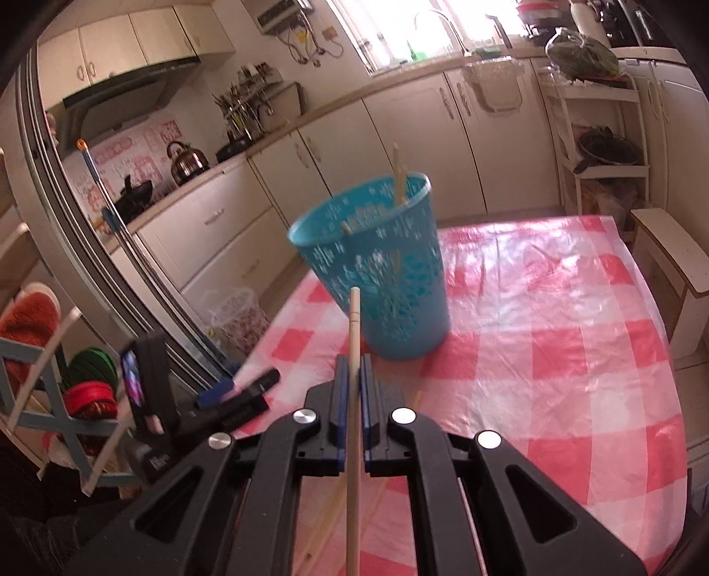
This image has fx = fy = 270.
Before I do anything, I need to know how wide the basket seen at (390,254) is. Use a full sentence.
To grasp the basket seen at (390,254), the gripper must open about 107 mm.
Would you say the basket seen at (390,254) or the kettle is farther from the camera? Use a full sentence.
Given the basket seen at (390,254) and the kettle, the farther one from the lens is the kettle.
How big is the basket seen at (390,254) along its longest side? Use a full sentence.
The span of the basket seen at (390,254) along its longest direction is 186 mm.
